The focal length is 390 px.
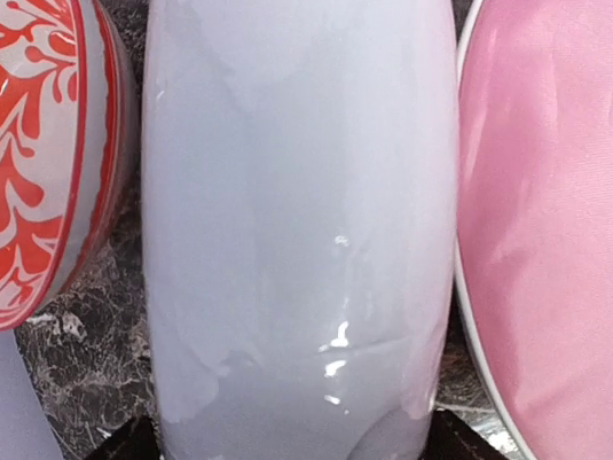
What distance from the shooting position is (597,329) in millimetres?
79

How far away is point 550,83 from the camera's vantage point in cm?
7.6

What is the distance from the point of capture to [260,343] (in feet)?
0.20

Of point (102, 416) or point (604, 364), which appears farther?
point (102, 416)

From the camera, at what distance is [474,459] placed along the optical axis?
0.214 ft

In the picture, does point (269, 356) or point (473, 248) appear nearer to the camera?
point (269, 356)

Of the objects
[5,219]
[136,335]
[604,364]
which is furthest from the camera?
[136,335]

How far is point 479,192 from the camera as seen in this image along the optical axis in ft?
0.27

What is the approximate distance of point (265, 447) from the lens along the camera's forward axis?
0.06 metres

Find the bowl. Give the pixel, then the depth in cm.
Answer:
(12, 148), 12.2 cm

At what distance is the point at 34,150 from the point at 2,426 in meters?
0.20

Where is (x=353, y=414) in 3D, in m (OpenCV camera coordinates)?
(0.009, 0.032, 0.063)

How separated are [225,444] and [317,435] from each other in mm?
17

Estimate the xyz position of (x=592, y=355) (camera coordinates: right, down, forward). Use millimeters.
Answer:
(74, 32, 79)

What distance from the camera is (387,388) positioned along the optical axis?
0.214 feet

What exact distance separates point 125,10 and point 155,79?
0.331 ft

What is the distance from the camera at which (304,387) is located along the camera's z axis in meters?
0.06

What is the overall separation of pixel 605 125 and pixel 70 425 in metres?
0.26
